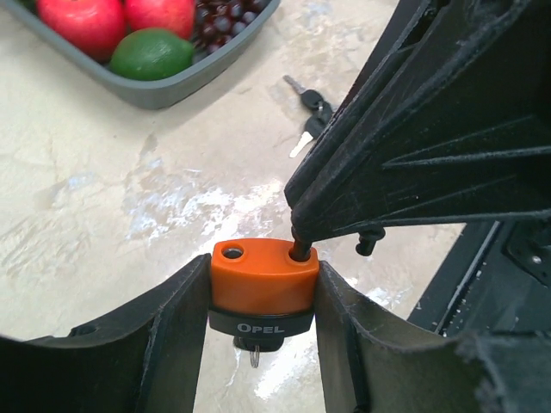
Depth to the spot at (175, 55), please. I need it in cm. 32.5 cm
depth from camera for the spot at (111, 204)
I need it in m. 0.327 m
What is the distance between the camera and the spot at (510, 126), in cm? 8.5 cm
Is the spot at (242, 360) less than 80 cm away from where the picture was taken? yes
